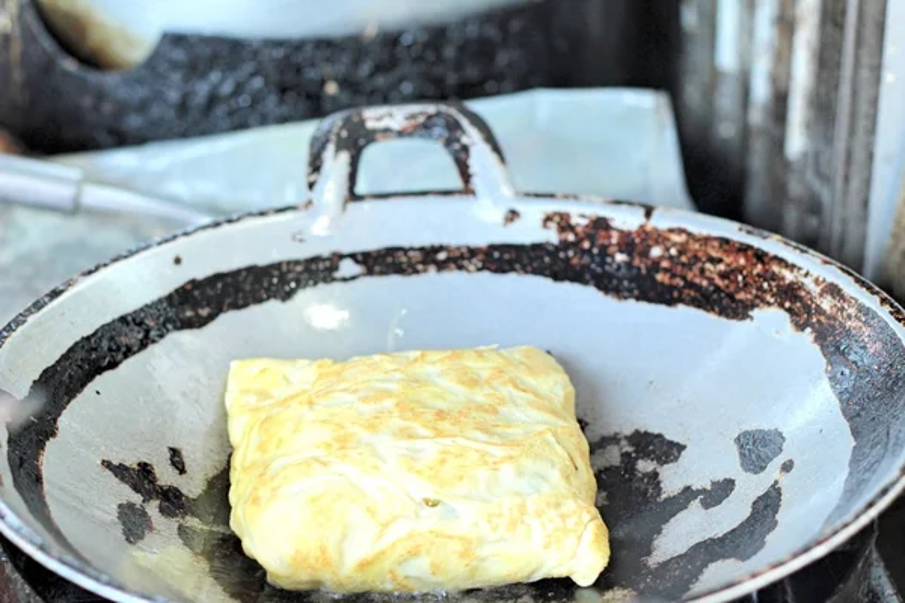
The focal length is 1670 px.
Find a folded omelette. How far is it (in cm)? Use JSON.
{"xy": [414, 471], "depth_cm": 63.8}
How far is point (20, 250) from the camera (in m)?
0.948
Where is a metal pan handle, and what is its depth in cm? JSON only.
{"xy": [404, 124], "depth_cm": 77.6}
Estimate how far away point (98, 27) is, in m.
0.969
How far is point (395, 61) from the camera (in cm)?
95.7
